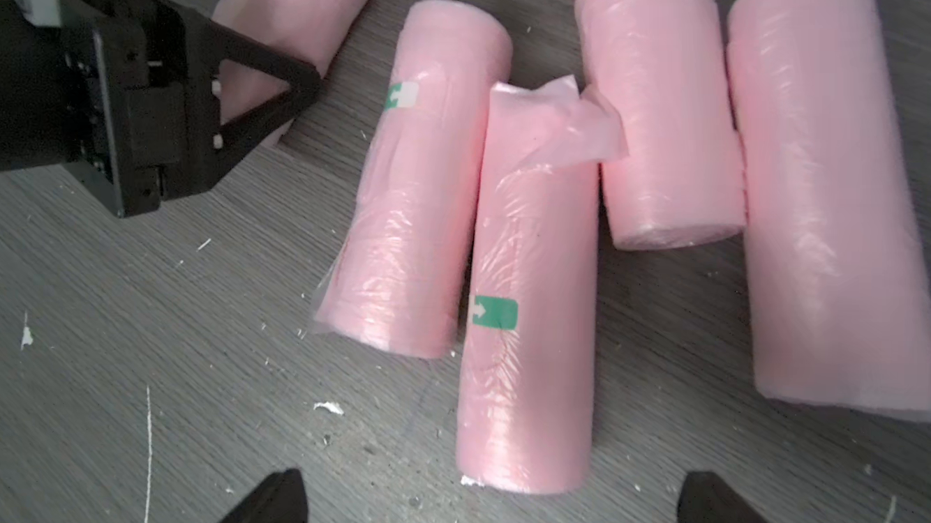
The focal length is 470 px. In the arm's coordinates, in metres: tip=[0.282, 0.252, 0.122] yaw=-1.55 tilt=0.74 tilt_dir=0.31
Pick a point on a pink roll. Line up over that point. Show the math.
Pink roll: at (839, 286)
Spot straight below the gripper: (553, 439)
Error right in the picture ≈ 0.089 m
Error up in the picture ≈ 0.045 m
Picture right, in the arm's axes = (cos(yaw), sin(yaw)) = (cos(-1.55), sin(-1.55)) = (0.021, -1.000)
Picture up, in the arm's axes = (-sin(yaw), cos(yaw)) = (1.000, 0.021)
Move = error right · picture right + error up · picture up = 0.089 · (0.021, -1.000) + 0.045 · (1.000, 0.021) = (0.047, -0.088) m
Target = tip + move = (0.282, 0.252) + (0.047, -0.088) = (0.329, 0.164) m
Distance to move = √(0.047² + (-0.088)²) = 0.100 m
Lined up before the move (within 0.02 m)? 0.100 ≥ 0.02, so no
